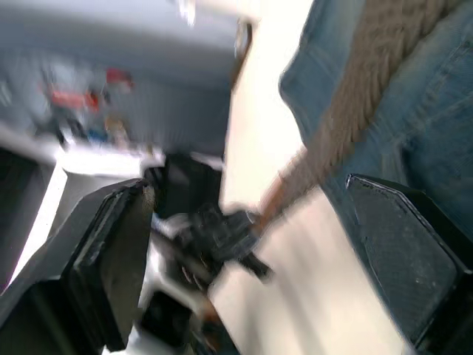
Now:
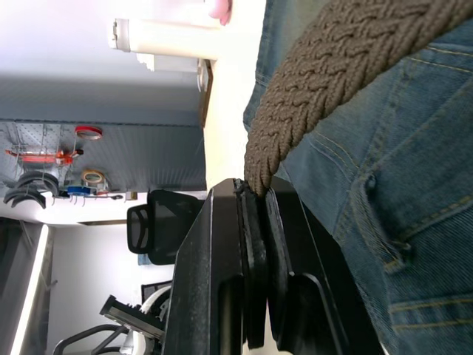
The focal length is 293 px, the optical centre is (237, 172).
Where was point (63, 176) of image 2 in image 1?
[87, 117]
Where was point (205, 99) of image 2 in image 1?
[240, 64]
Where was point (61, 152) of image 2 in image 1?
[88, 94]
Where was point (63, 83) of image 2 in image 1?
[101, 24]
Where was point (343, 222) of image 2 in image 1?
hidden
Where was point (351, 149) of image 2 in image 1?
[389, 116]
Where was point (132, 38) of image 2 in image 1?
out of view
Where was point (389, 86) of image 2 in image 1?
[445, 53]
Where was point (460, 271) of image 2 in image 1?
out of view
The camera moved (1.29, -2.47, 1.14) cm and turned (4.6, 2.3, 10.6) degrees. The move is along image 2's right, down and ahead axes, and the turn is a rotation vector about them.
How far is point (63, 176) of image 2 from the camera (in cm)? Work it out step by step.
Match in image 1: (87, 117)
Lens distortion: small
Corrected for the turn = (87, 117) rotated by (-4.6, -2.3, -10.6) degrees = (68, 170)
Shift in y = 170 - 176 = -6 px, too small to triangulate
Estimated depth ≈ 136.1 cm
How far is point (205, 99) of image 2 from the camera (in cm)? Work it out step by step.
Match in image 1: (240, 64)
Lens distortion: small
Corrected for the turn = (240, 64) rotated by (-4.6, -2.3, -10.6) degrees = (211, 92)
Shift in y = 92 - 99 = -7 px, too small to triangulate
Estimated depth ≈ 81.3 cm
